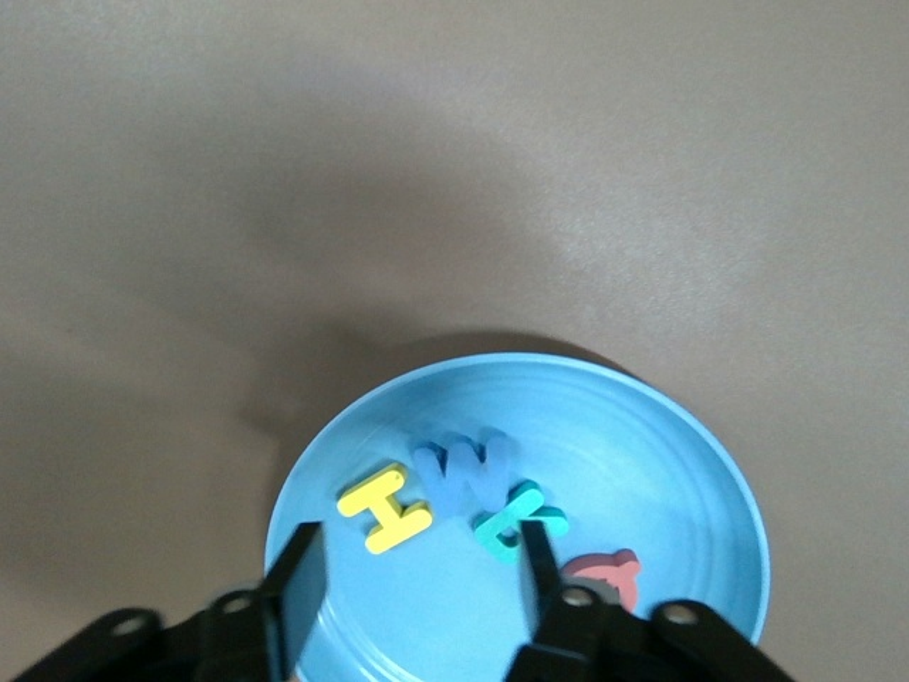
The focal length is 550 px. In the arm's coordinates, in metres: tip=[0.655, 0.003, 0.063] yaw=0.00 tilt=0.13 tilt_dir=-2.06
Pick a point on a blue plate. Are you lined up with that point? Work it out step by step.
Blue plate: pixel (669, 469)
Spot straight below the gripper: (437, 456)
Offset right in the image ≈ 0.092 m
Offset up in the image ≈ -0.004 m
Image right, in the arm's axes = (cos(yaw), sin(yaw)) = (cos(0.00), sin(0.00)) = (1.000, 0.000)
Image up, in the arm's axes = (-sin(yaw), cos(yaw)) = (0.000, 1.000)
Move = offset right × image right + offset up × image up = 0.092 × (1.000, 0.000) + (-0.004) × (0.000, 1.000) = (0.092, -0.004) m
Target = tip + move = (0.655, 0.003) + (0.092, -0.004) = (0.747, -0.001) m
Length of the move = √(0.092² + (-0.004)²) = 0.092 m
Lined up (within 0.02 m)? 0.092 ≥ 0.02, so no
